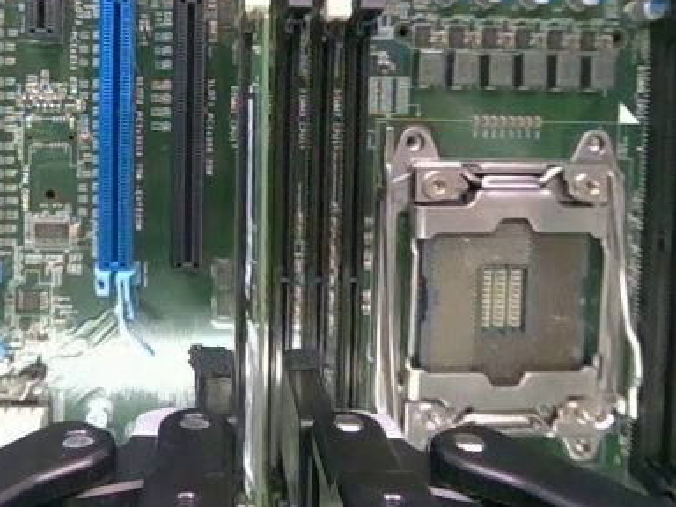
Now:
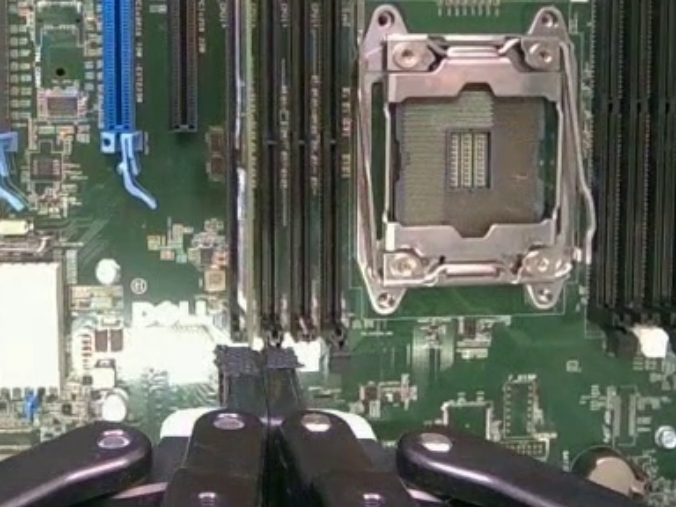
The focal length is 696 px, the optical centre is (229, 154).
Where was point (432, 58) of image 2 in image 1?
[465, 187]
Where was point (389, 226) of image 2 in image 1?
[413, 373]
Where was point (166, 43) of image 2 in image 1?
[169, 164]
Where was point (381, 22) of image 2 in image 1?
[409, 143]
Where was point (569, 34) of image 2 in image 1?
[617, 160]
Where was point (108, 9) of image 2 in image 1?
[105, 128]
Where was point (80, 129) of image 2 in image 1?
[71, 258]
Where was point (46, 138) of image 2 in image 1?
[33, 268]
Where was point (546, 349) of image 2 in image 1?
hidden
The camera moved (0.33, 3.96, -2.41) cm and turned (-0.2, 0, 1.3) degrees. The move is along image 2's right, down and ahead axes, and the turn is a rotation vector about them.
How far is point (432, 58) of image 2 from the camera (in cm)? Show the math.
Same point in image 1: (465, 187)
Lens distortion: small
Without the rotation = (465, 187) rotated by (0.2, 0, -1.3) degrees = (466, 179)
Shift in y = 179 - 58 = 121 px
Pixels from centre = 179 - 154 = 25 px
Depth = (focal length * move down - pixels from centre * move ahead) / shift = (696 * 3.96 - 25 * (-2.41)) / 121 = (2756.16 - (-60.25)) / 121 = 2816.41 / 121 = 23.3 cm
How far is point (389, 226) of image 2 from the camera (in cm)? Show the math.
Same point in image 1: (413, 373)
Lens distortion: small
Without the rotation = (413, 373) rotated by (0.2, 0, -1.3) degrees = (418, 366)
Shift in y = 366 - 226 = 140 px
Pixels from centre = 366 - 154 = 212 px
Depth = (focal length * move down - pixels from centre * move ahead) / shift = (696 * 3.96 - 212 * (-2.41)) / 140 = (2756.16 - (-510.92)) / 140 = 3267.08 / 140 = 23.3 cm
